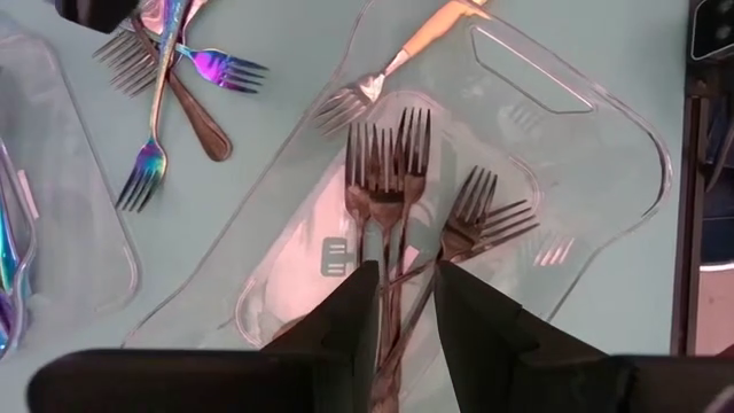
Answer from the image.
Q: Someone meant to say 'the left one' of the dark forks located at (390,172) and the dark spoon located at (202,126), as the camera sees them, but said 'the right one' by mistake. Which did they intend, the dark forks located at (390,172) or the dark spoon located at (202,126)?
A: The dark spoon.
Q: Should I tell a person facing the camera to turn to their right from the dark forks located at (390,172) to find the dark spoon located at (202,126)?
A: Yes.
